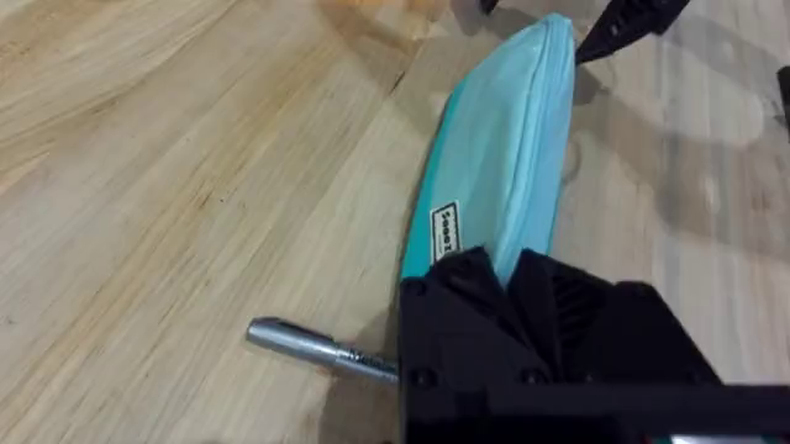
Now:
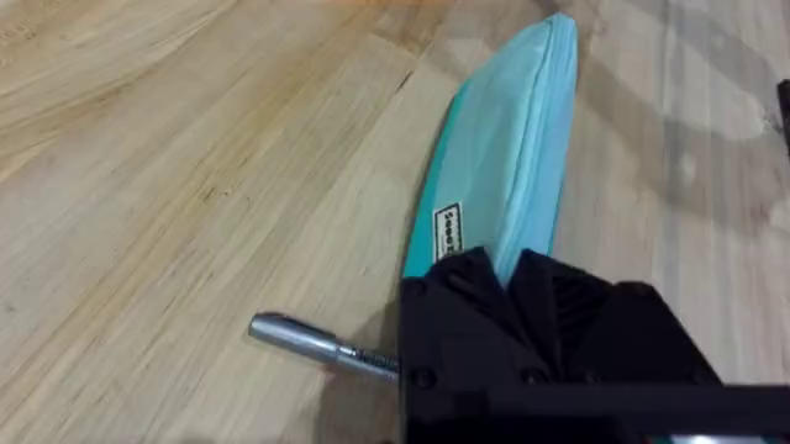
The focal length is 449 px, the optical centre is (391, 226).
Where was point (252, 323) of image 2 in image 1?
[249, 329]
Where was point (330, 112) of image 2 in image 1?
[324, 116]
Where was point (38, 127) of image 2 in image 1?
[34, 140]
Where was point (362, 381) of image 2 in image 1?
[362, 383]
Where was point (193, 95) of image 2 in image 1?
[187, 103]
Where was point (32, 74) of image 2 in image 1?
[27, 88]
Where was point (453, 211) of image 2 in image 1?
[450, 210]
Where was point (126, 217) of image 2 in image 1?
[123, 227]
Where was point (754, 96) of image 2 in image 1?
[754, 85]
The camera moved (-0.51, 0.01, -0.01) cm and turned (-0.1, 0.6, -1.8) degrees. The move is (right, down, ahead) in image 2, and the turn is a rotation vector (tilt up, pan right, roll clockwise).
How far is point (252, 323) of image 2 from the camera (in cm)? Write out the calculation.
Match in image 1: (249, 329)
Lens distortion: small
Without the rotation = (249, 329) rotated by (0.1, -0.6, 1.8) degrees = (241, 324)
Shift in x = 241 - 252 = -11 px
Pixels from centre = 241 - 391 = -150 px
Depth = (focal length × move right - pixels from centre × move ahead) / shift = (449 × (-0.51) - (-150) × (-0.01)) / (-11) = (-228.99 - 1.5) / (-11) = -230.49 / (-11) = 21.0 cm
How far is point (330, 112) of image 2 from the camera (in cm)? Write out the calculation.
Match in image 1: (324, 116)
Lens distortion: small
Without the rotation = (324, 116) rotated by (0.1, -0.6, 1.8) degrees = (323, 113)
Shift in x = 323 - 330 = -7 px, too small to triangulate
Depth by eye ≈ 30.9 cm
